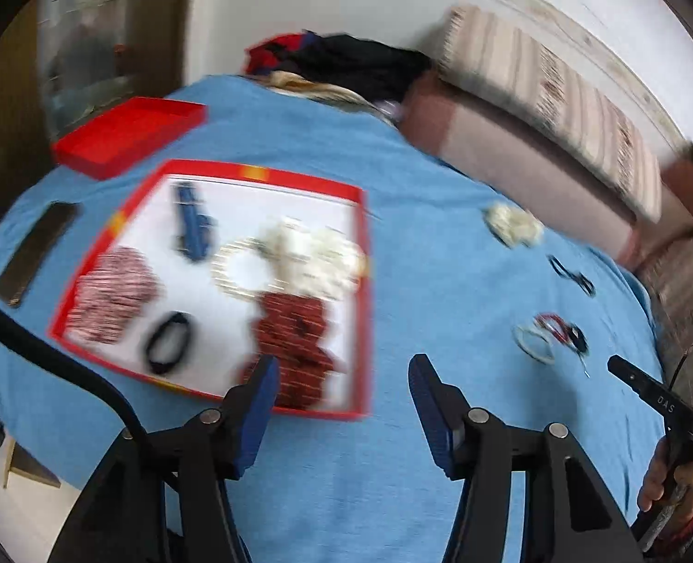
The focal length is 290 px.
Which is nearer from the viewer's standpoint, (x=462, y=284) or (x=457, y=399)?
(x=457, y=399)

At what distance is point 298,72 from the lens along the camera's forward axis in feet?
1.858

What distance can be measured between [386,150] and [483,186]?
0.753 ft

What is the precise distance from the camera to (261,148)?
376 millimetres

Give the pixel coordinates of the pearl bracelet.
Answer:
[242,269]

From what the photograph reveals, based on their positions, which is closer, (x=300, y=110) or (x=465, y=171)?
(x=300, y=110)

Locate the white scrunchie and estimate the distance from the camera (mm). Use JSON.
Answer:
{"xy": [320, 259], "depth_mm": 240}

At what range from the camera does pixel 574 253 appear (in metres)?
0.495

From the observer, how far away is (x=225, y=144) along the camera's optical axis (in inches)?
14.91

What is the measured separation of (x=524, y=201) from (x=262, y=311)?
636 millimetres

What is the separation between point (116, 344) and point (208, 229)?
136mm

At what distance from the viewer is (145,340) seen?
0.179 meters

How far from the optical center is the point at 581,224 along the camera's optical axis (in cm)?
53.4

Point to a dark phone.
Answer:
(35, 255)

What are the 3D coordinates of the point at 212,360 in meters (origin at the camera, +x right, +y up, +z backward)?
(-0.100, -0.058, -0.190)

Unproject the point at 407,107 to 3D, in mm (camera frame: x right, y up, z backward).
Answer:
(142, 406, -561)

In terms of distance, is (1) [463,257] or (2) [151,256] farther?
(1) [463,257]

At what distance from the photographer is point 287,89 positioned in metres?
0.534

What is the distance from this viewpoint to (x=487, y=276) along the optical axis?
341 mm

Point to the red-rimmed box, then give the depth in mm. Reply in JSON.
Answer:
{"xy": [365, 301], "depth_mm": 237}

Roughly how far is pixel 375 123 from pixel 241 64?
2.192 ft

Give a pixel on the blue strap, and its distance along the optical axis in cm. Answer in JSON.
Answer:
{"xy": [191, 222], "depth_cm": 21.4}

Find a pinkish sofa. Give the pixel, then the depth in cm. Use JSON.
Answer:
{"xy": [510, 134], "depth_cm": 48.8}
